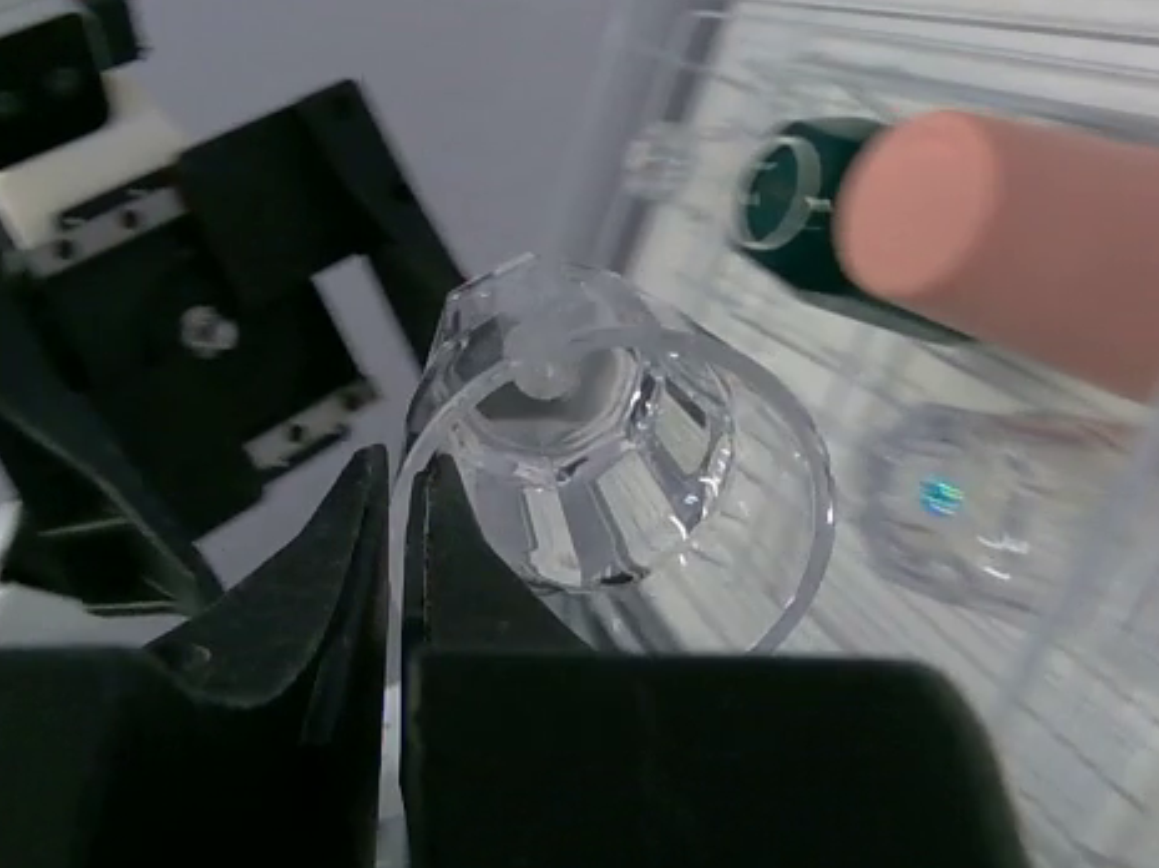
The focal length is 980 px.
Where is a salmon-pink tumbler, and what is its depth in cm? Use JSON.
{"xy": [1060, 245], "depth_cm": 28.2}
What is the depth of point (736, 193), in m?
0.409
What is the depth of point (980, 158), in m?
0.281
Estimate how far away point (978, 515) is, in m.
0.310
